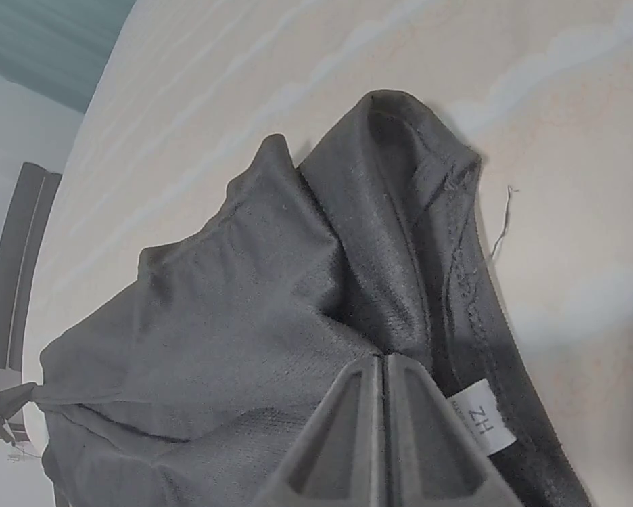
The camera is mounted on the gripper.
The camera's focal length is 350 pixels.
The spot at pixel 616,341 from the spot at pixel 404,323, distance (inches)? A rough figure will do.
2 inches
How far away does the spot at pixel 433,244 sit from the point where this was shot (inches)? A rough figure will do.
4 inches
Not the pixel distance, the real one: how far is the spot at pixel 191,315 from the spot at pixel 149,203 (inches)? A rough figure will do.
6 inches
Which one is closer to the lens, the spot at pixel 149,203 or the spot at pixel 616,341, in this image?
the spot at pixel 616,341
